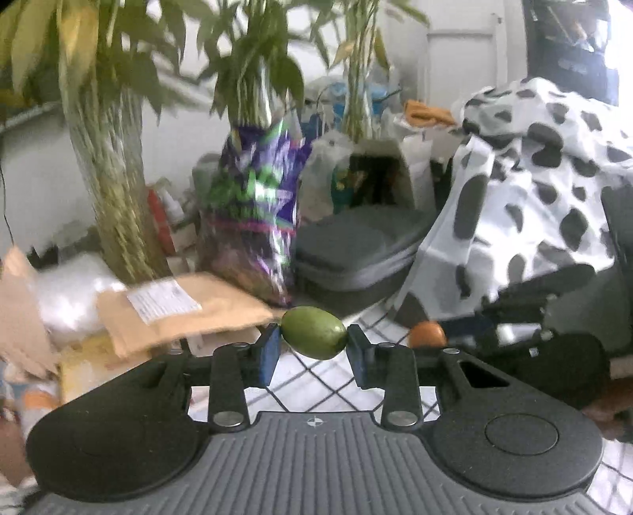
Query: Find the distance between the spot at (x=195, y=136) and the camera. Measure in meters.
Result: 0.760 m
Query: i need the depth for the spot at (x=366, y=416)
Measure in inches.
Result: 2.4 in
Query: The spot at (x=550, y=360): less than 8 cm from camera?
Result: No
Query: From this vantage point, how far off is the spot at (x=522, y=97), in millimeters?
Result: 416 mm
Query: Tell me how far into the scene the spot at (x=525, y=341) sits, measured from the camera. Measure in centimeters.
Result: 13.1 cm
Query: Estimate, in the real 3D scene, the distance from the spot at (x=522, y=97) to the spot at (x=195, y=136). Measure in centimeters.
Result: 84.8 cm
